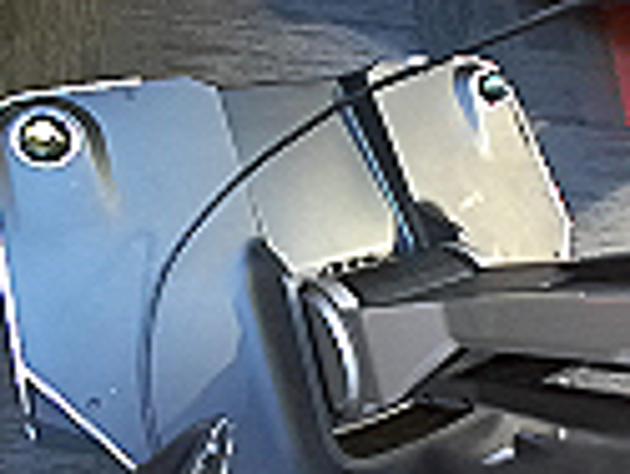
Question: Order the spot at pixel (229, 204) and the spot at pixel (430, 330) by distance to the camera: which is closest? Answer in JSON.
Answer: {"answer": "spot at pixel (430, 330)"}

Question: What's the distance between the spot at pixel (400, 209) and the spot at pixel (68, 128) in centimeters? Answer in JSON.
Answer: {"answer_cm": 36.3}

Question: how far away is the spot at pixel (274, 305) from the spot at pixel (194, 143)
In centimeters, please. Answer in JSON.
Answer: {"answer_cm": 18.1}

Question: Measure the straight-line distance from the spot at pixel (199, 189) to the spot at pixel (430, 330). In centimeters, please. Answer in JSON.
Answer: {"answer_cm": 25.7}

Question: Give me the depth of the spot at pixel (274, 305). In centimeters, please. Answer in JSON.
Answer: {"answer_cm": 40.4}

Question: How far back from the lens is the spot at pixel (194, 143) in centimeters? Answer in JSON.
Answer: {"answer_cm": 44.6}

Question: From the camera, how far is the spot at pixel (199, 189) in centimeters? Answer in JSON.
Answer: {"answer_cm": 43.3}

